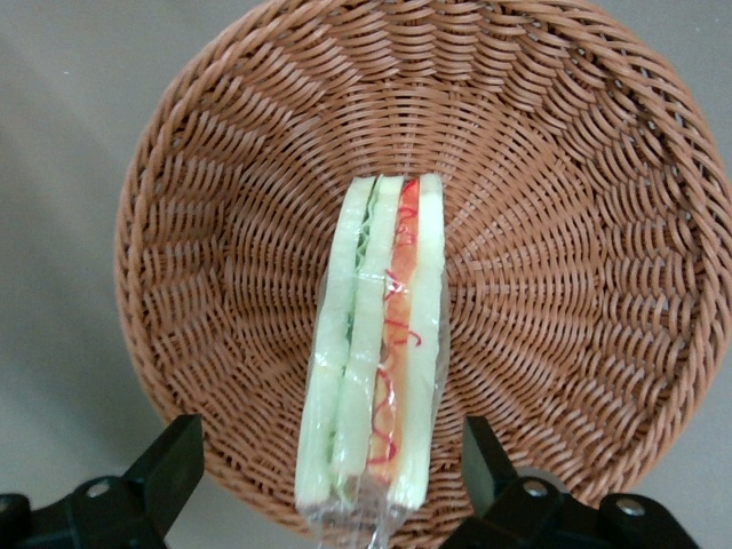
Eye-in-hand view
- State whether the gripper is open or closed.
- The gripper is open.
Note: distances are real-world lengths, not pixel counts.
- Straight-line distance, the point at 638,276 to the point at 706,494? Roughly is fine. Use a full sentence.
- Measured point to point, the point at 638,276 and the point at 706,494 are 163 mm apart.
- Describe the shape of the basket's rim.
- Round
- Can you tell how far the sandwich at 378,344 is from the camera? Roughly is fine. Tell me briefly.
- The sandwich at 378,344 sits 177 mm from the camera.
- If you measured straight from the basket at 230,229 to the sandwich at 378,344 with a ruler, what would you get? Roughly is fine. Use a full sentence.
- Between the basket at 230,229 and the sandwich at 378,344, the distance is 130 mm.
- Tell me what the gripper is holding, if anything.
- The gripper isn't holding anything.
